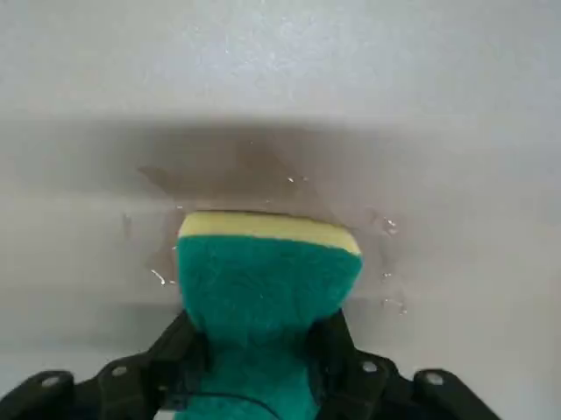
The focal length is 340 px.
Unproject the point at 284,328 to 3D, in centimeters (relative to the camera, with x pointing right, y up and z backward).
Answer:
(0.0, -4.2, -12.3)

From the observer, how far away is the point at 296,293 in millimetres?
120

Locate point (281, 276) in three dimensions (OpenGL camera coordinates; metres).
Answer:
(0.000, -0.022, -0.118)

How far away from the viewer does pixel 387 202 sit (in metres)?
0.144

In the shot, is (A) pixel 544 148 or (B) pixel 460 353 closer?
(A) pixel 544 148

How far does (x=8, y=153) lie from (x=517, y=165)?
206mm

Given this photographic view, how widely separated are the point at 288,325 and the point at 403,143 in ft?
0.278

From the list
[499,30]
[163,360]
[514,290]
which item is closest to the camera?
[163,360]

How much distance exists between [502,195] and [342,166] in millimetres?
72

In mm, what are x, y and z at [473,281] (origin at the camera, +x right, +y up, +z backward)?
(90, -32, -159)

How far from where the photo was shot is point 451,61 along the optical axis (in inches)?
5.02

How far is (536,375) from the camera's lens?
17.8 centimetres

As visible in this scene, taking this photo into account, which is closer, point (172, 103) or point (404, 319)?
point (172, 103)

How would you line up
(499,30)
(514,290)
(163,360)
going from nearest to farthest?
(163,360) < (499,30) < (514,290)

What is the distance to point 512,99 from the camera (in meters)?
0.133

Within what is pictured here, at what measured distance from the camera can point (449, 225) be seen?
14.9 cm

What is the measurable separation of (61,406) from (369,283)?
0.395 ft

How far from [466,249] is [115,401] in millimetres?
146

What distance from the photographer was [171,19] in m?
0.119

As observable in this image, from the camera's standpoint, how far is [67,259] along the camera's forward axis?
14.6cm

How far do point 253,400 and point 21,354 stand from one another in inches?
4.61

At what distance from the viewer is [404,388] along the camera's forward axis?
0.097 metres
